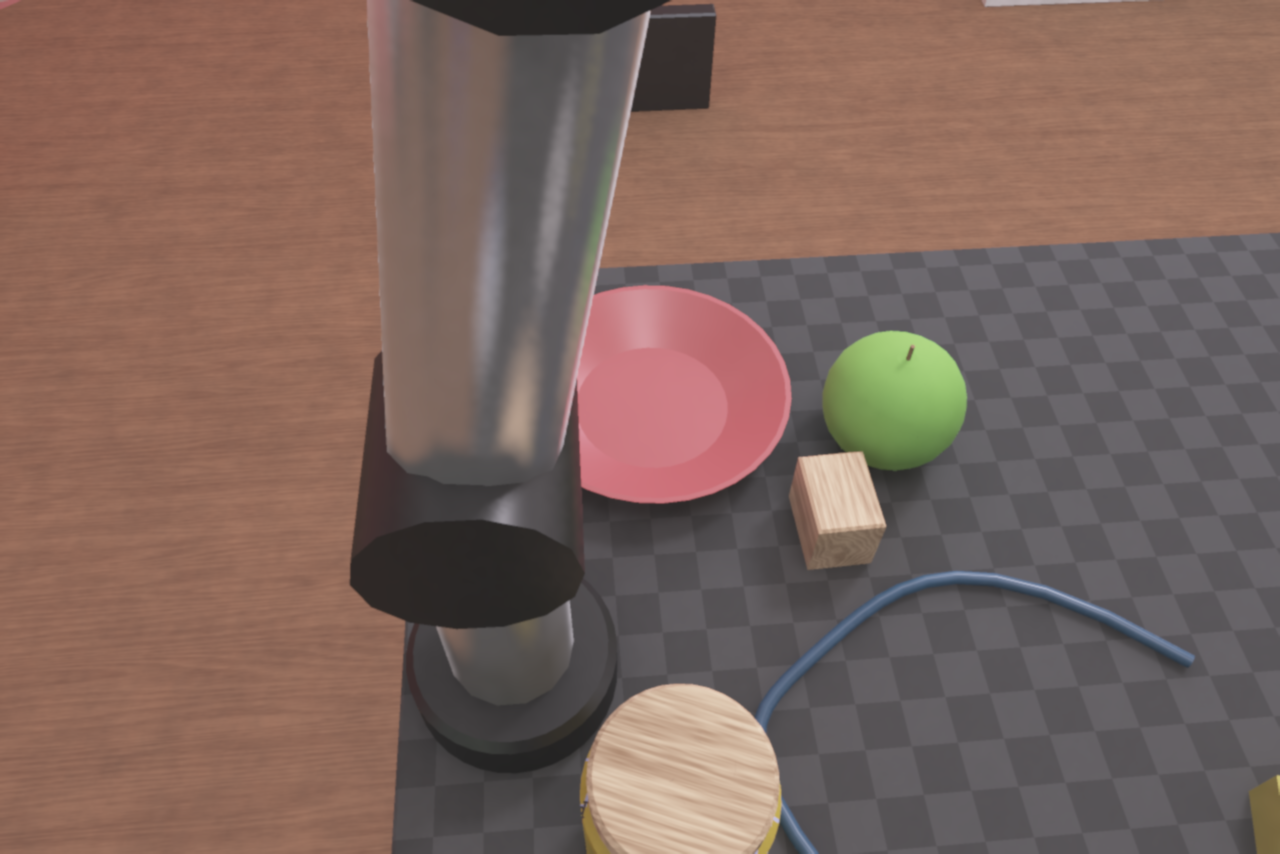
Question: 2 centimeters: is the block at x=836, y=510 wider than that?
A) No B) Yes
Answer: B) Yes

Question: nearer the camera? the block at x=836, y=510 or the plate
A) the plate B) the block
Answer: B) the block

